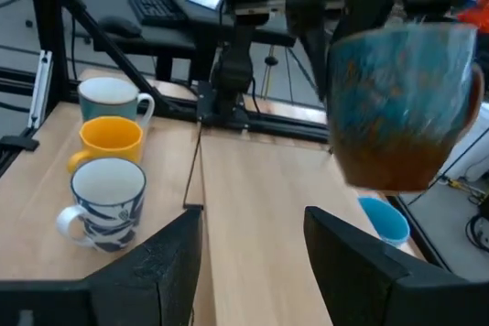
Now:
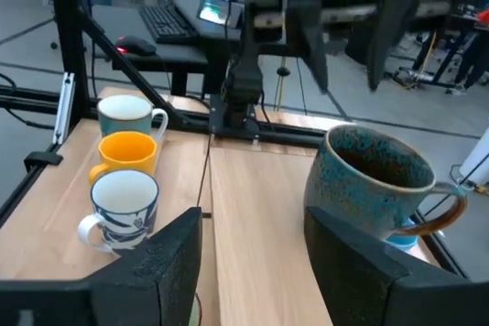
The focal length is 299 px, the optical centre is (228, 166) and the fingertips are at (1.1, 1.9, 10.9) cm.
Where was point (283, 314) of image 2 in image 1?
[281, 314]
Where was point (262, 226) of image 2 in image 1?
[257, 221]
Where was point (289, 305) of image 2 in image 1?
[287, 304]
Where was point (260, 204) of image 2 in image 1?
[254, 197]
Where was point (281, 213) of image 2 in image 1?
[276, 208]
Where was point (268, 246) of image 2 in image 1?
[264, 242]
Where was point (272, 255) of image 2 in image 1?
[268, 252]
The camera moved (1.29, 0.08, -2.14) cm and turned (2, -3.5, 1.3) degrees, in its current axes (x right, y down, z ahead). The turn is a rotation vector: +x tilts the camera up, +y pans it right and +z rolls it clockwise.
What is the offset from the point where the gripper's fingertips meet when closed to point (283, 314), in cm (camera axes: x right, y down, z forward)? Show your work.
Match in image 1: (281, 314)
Lens distortion: small
Corrected for the turn = (281, 314) rotated by (-2, 3.5, -1.3) degrees = (305, 328)
Parallax in x = 305 - 283 = 22 px
Pixels from centre = 305 - 228 = 77 px
Depth = (focal length · move right - pixels from centre · move ahead) / parallax = (299 · 1.29 - 77 · (-2.14)) / 22 = (385.71 - (-164.78)) / 22 = 550.49 / 22 = 25.0 cm
Right of the camera = (x - centre x) · depth / focal length = (283 - 228) · 25.0 / 299 = 4.6 cm
Down from the camera = (y - centre y) · depth / focal length = (314 - 166) · 25.0 / 299 = 12.4 cm
Offset = (right, down, depth) - fingertips = (4.6, 12.4, 25.0) - (1.1, 1.9, 10.9) = (3.5, 10.5, 14.1) cm
Between the fingers? no
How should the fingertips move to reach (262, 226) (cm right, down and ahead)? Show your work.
Match in image 1: (257, 221)
Lens distortion: small
Corrected for the turn = (257, 221) rotated by (-2, 3.5, -1.3) degrees = (277, 231)
Parallax in x = 277 - 262 = 15 px
Pixels from centre = 277 - 228 = 49 px
Depth = (focal length · move right - pixels from centre · move ahead) / parallax = (299 · 1.29 - 49 · (-2.14)) / 15 = (385.71 - (-104.86)) / 15 = 490.57 / 15 = 32.7 cm
Right of the camera = (x - centre x) · depth / focal length = (262 - 228) · 32.7 / 299 = 3.7 cm
Down from the camera = (y - centre y) · depth / focal length = (226 - 166) · 32.7 / 299 = 6.6 cm
Offset = (right, down, depth) - fingertips = (3.7, 6.6, 32.7) - (1.1, 1.9, 10.9) = (2.6, 4.7, 21.8) cm
Between the fingers? no
